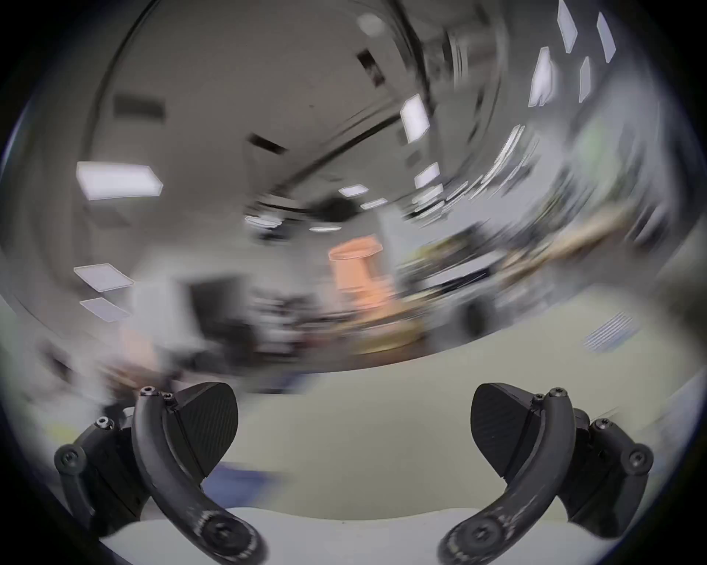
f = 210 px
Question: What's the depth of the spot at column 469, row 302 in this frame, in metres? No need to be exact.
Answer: 1.4

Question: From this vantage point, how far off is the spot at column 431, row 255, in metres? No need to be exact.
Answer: 6.8

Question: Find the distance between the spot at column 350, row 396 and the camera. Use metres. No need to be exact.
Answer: 0.9

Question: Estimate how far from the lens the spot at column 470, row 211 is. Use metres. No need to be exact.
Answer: 6.6

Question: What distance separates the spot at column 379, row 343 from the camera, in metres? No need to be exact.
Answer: 2.0

